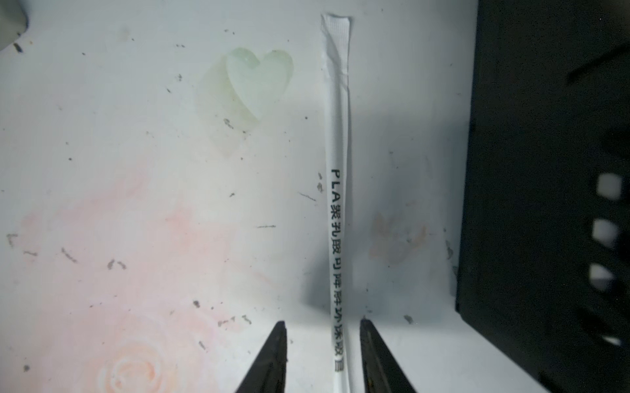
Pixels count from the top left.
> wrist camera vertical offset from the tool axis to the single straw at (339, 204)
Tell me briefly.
Estimate: 3.7 centimeters up.
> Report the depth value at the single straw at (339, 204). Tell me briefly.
About 11.3 centimeters from the camera.
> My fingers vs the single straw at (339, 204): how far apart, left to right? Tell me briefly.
I'd say 1.0 centimeters to the right.
